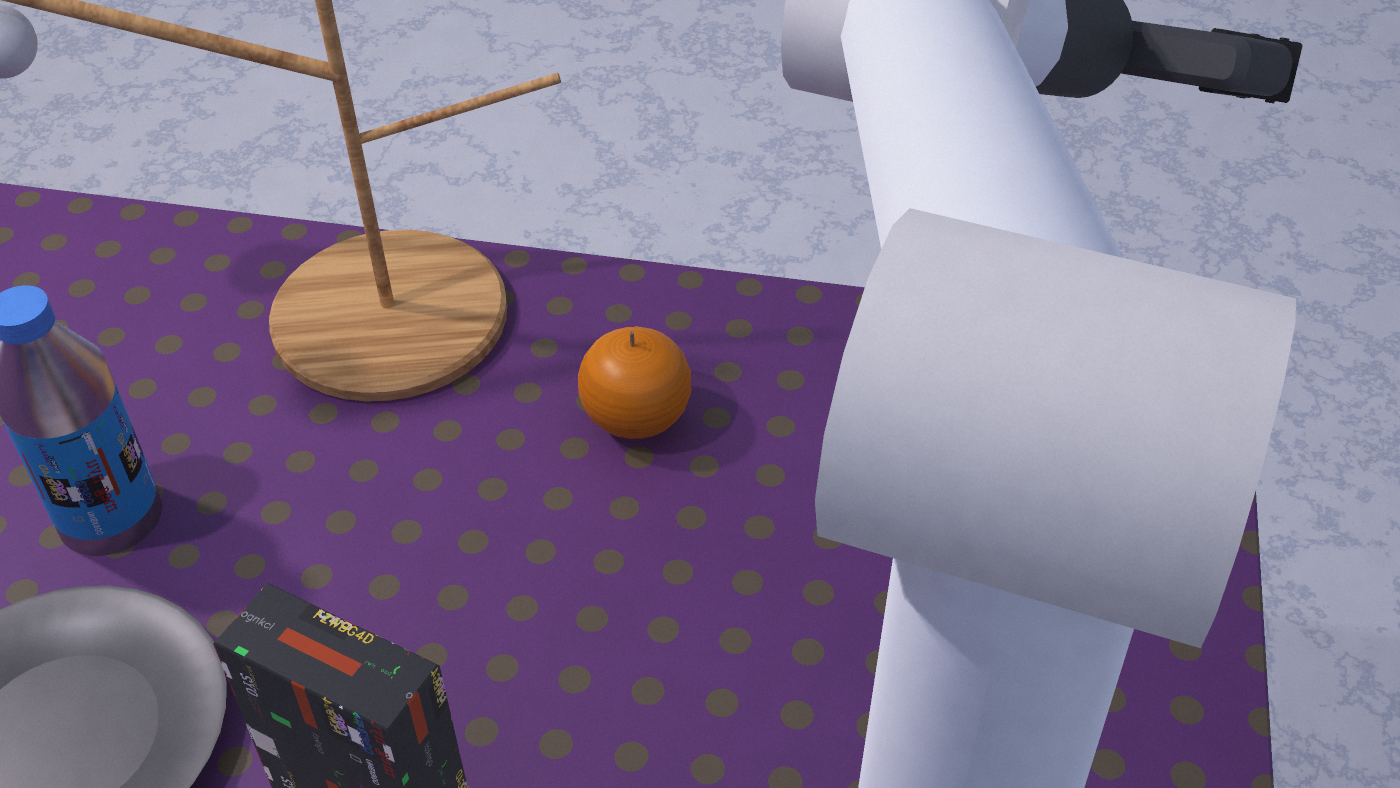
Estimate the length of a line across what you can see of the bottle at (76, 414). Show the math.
True size: about 5.8 cm
Opposite edges: (13, 441), (120, 397)
Apparent size = sqrt((120 - 13)^2 + (441 - 397)^2) = 116 px
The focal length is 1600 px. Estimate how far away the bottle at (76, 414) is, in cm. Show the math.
Depth = focal length * true size / apparent size = 1600 * 5.8 / 116 = 80.0 cm
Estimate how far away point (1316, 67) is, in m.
2.306
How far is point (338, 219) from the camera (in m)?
2.098
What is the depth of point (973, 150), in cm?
42.5
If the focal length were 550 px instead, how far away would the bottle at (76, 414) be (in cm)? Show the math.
Depth = focal length * true size / apparent size = 550 * 5.8 / 116 = 27.5 cm
